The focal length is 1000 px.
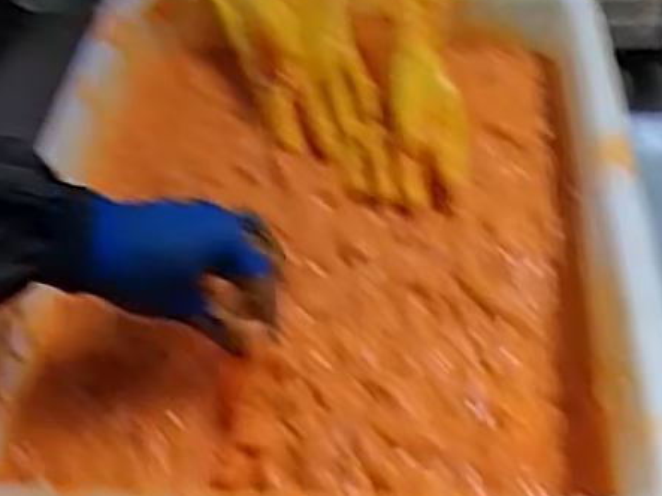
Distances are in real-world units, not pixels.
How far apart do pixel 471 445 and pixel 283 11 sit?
0.411 metres

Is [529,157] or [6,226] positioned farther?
[529,157]

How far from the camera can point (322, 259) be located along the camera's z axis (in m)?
0.689

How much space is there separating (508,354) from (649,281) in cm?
25.5

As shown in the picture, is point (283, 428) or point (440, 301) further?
point (440, 301)

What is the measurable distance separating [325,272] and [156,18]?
313 mm

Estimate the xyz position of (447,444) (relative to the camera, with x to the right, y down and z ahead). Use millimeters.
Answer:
(69, 116, 593)

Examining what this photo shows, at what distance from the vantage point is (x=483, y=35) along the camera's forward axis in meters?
0.865

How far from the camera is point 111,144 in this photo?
75.8 cm

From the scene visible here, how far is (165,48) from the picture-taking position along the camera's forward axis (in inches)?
33.62

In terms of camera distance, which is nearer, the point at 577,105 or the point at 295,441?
the point at 295,441

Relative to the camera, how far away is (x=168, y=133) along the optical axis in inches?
30.68

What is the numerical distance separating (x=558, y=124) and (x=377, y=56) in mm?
152

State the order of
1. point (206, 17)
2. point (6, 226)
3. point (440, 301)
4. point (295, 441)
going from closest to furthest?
point (6, 226) < point (295, 441) < point (440, 301) < point (206, 17)

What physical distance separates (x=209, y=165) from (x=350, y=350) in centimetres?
19.8

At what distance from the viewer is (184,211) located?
1.812ft

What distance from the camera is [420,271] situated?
68.2cm

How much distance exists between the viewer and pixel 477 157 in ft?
2.542

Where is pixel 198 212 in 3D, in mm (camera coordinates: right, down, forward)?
(-74, -20, 555)

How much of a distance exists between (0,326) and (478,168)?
14.82 inches

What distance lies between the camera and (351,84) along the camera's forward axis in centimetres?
80.9

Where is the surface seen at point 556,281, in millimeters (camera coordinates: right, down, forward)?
(156, 23, 696)

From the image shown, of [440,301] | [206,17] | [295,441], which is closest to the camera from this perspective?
[295,441]
